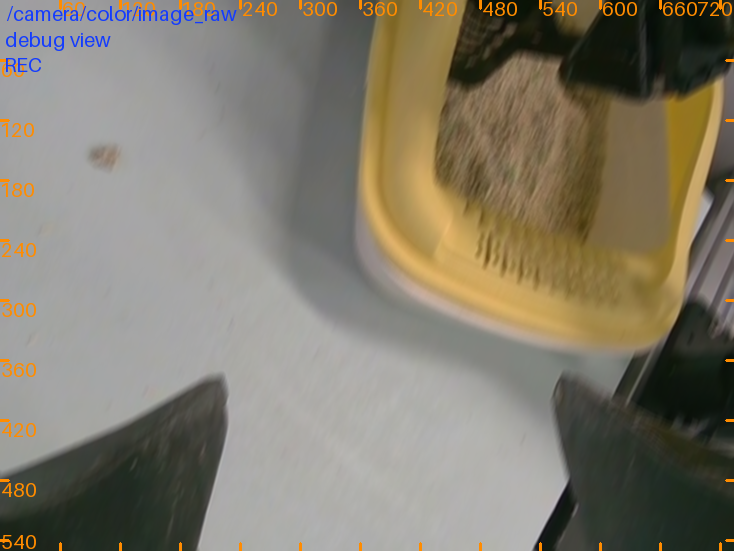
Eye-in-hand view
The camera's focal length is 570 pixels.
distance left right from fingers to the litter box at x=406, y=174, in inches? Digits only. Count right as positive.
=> +0.3
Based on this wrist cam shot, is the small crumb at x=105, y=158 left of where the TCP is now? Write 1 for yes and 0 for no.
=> 1
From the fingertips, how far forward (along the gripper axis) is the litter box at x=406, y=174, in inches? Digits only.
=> 7.9
